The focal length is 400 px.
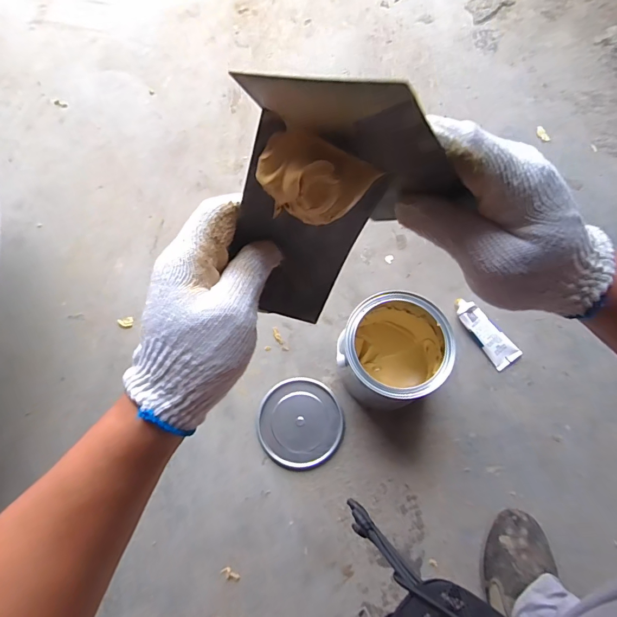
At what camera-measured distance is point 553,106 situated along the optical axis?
911 mm

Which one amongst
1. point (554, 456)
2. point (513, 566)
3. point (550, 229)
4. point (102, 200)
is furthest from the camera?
point (102, 200)

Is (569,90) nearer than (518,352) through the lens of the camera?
No

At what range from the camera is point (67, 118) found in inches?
36.40

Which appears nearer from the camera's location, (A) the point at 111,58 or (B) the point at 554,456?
(B) the point at 554,456

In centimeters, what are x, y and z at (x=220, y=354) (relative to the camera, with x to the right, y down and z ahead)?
(-4.8, 2.5, 22.0)

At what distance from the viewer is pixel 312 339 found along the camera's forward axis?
0.729m

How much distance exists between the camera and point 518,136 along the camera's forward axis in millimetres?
876

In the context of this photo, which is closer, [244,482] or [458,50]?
[244,482]

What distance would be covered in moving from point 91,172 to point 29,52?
40.9 centimetres

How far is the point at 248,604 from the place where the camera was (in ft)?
1.957

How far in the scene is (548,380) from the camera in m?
0.713

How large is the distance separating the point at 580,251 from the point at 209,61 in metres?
1.048

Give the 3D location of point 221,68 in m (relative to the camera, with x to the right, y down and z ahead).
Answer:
(-0.209, -0.577, 0.973)

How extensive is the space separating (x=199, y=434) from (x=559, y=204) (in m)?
0.610

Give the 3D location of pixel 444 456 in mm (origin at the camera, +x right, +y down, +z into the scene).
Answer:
(224, 243, 665)

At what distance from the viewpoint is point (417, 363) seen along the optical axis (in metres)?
0.707

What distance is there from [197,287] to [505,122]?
91.2 cm

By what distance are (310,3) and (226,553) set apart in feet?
4.081

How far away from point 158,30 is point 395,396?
1113 millimetres

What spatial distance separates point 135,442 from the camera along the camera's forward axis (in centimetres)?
22.4

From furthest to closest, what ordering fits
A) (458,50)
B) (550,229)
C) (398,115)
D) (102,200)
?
(458,50) → (102,200) → (550,229) → (398,115)

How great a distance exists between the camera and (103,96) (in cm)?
95.5
